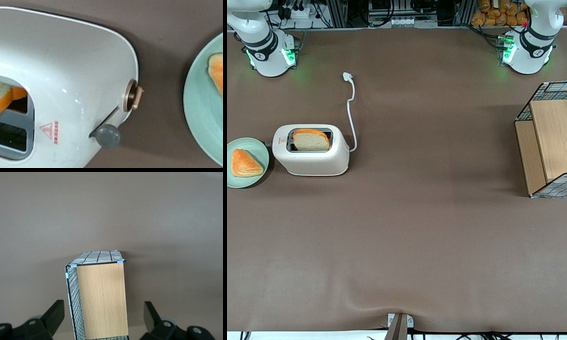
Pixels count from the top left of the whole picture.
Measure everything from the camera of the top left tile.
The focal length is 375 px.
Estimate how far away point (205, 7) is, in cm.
43.2
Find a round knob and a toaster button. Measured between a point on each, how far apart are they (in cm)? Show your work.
Round knob: at (132, 95), depth: about 43.8 cm
Toaster button: at (105, 136), depth: about 34.4 cm
Gap across the image: about 3.6 cm
Depth gap = 43.8 - 34.4 = 9.4 cm
Total distance = sqrt(gap across the image^2 + depth gap^2) = sqrt(3.6^2 + 9.4^2) = 10.1 cm
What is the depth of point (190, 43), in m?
0.448
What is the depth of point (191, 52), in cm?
45.2
